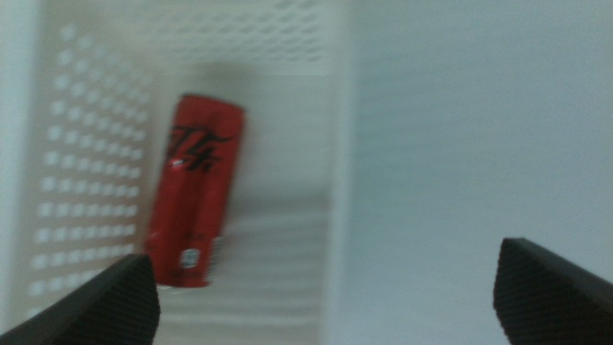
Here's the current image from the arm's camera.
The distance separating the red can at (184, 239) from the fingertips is 0.205 metres.
